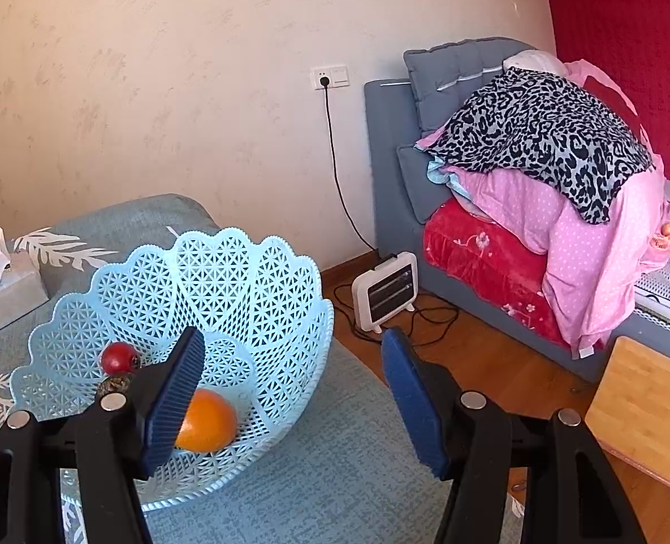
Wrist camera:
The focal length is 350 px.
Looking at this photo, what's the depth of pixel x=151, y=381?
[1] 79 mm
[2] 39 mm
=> 1
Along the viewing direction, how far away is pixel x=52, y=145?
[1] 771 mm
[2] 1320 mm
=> 1
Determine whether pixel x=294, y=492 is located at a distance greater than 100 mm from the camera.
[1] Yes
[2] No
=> 1
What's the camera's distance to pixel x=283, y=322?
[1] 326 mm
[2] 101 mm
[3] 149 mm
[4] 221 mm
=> 4
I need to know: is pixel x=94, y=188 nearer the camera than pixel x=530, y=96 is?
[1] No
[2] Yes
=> 2
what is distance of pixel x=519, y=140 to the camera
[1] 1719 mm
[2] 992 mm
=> 2
